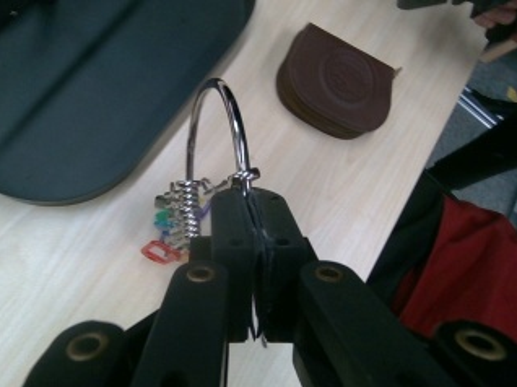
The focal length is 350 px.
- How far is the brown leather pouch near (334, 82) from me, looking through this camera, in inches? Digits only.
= 12.3
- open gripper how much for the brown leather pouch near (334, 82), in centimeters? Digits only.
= 10.7
